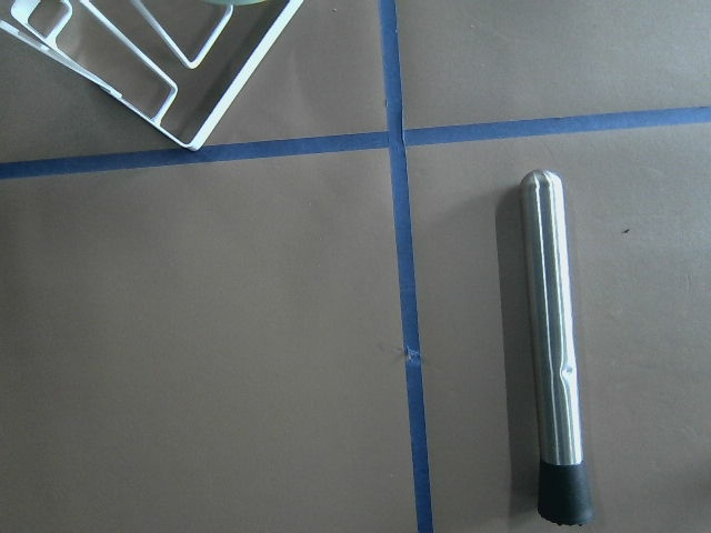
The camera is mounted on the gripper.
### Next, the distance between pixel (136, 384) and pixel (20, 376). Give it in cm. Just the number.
7

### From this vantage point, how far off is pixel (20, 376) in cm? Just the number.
32

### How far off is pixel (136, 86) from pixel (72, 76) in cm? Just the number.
4

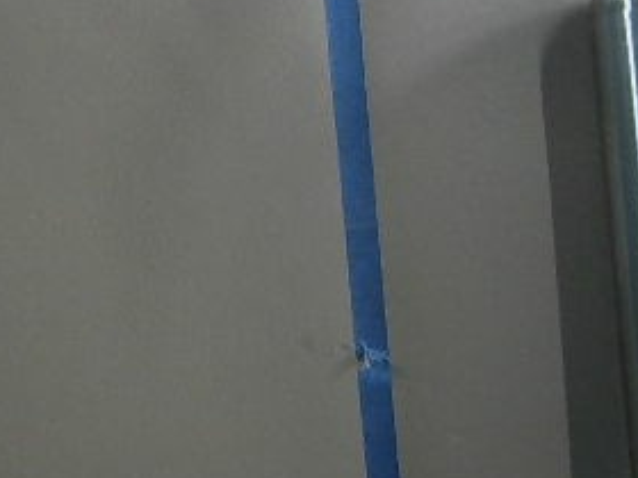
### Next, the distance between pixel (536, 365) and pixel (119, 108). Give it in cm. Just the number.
15

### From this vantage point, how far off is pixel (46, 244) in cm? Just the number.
31

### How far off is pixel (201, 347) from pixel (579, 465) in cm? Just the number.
12

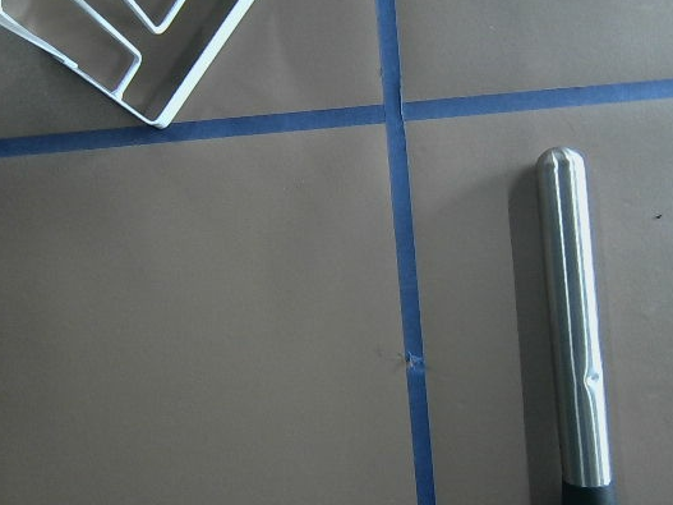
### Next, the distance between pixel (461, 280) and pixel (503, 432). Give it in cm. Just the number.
9

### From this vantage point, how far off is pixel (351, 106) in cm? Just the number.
32

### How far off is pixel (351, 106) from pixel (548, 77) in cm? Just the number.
11

